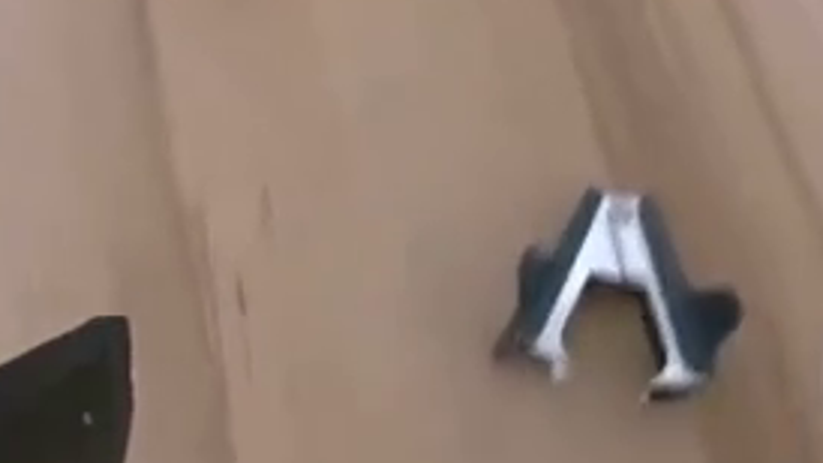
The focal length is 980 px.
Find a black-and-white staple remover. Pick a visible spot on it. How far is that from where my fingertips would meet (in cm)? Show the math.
Where the fingertips would meet: pixel (492, 354), depth ≈ 10.9 cm
Black-and-white staple remover: pixel (620, 239), depth ≈ 24.0 cm
Ahead = object depth - fingertip depth = 24.0 - 10.9 = 13.1 cm
Right of the fingertips ≈ 4.4 cm
Down from the fingertips ≈ -0.6 cm
Straight-line distance = sqrt(ahead^2 + right^2 + down^2) = sqrt(13.1^2 + 4.4^2 + (-0.6)^2) = 13.8 cm
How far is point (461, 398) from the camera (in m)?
0.237
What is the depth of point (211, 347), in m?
0.239
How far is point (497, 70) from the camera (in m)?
0.273
